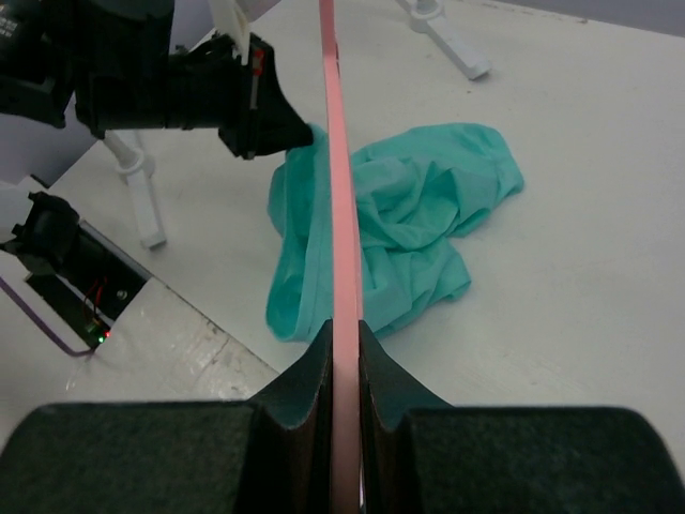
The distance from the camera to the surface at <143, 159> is 69.6 cm.
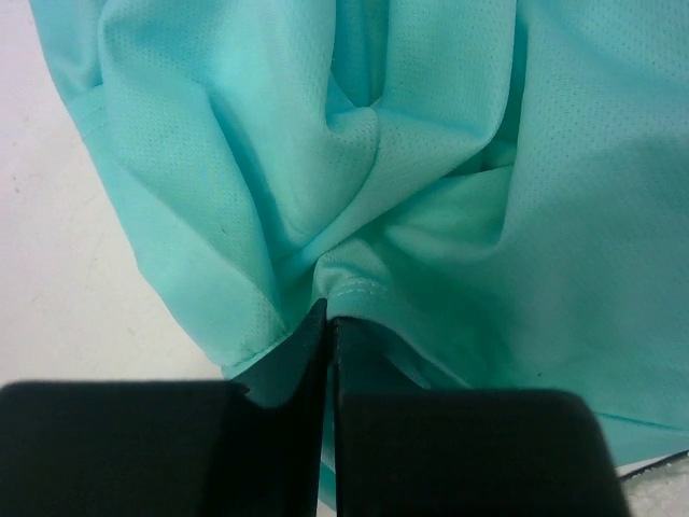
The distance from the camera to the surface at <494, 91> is 11.7 cm.
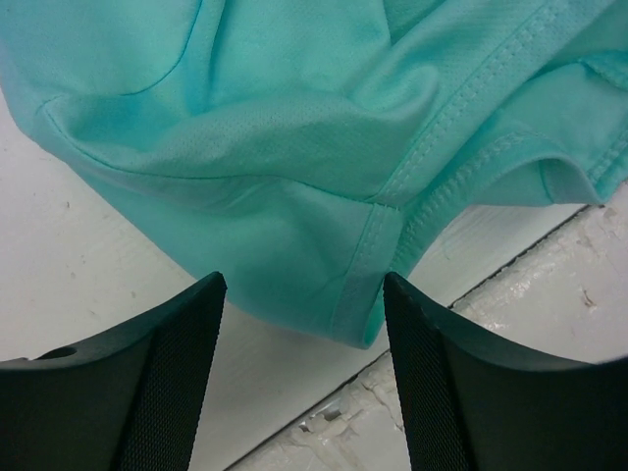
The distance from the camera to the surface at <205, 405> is 20.6 cm.
